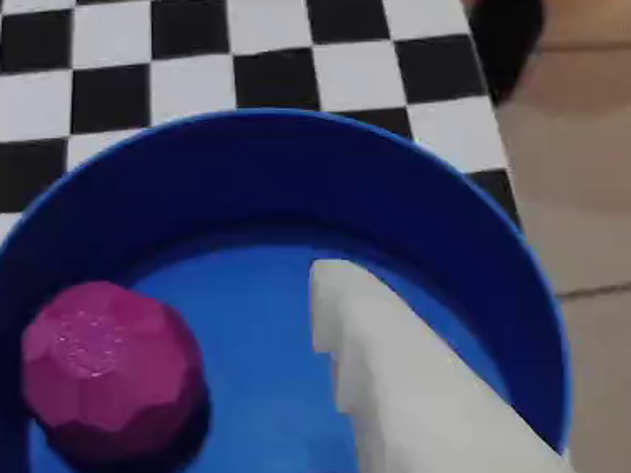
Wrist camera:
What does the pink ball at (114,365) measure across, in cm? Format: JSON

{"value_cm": 3}

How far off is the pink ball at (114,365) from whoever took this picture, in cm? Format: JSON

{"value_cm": 15}

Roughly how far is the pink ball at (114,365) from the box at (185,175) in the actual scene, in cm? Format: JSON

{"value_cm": 4}

